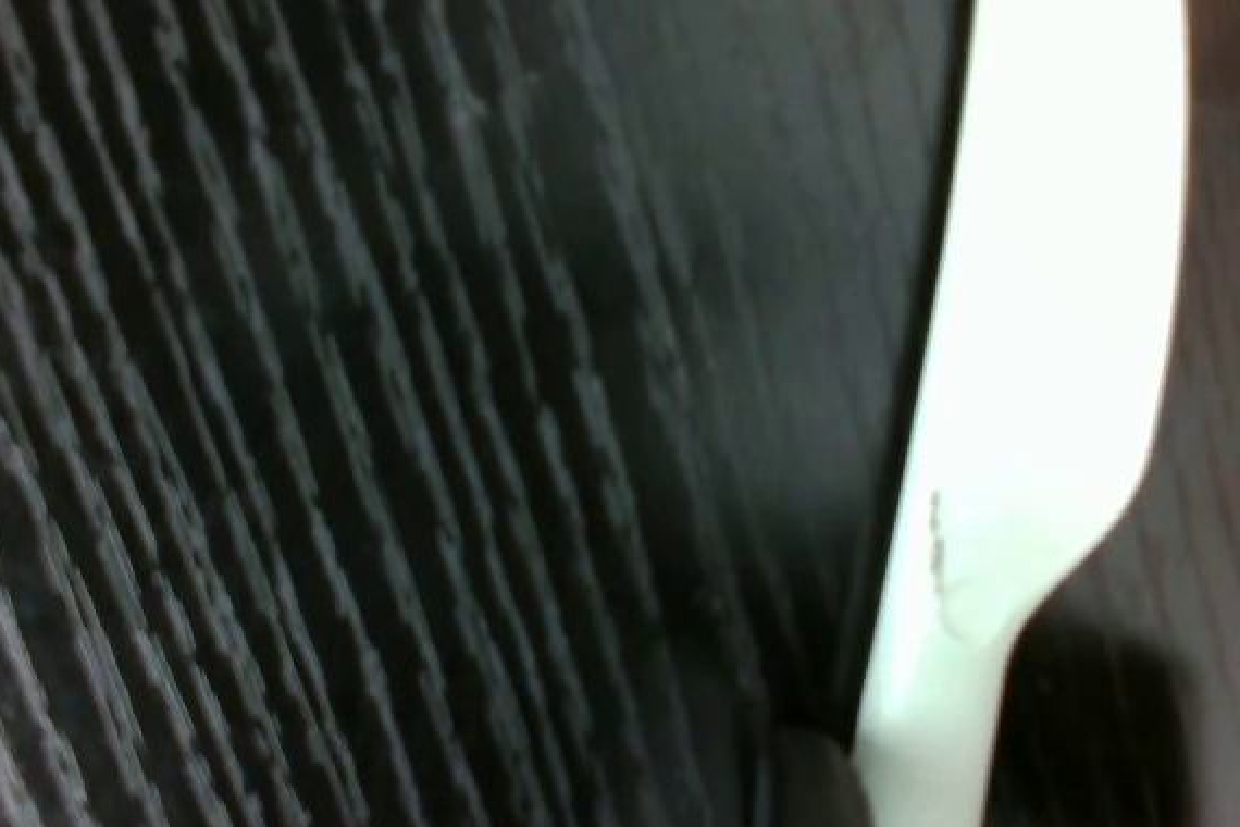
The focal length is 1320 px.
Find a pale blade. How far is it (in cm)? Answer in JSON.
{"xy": [1034, 366], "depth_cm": 11.6}
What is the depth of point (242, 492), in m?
0.109
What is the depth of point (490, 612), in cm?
11.4
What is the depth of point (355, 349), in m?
0.108
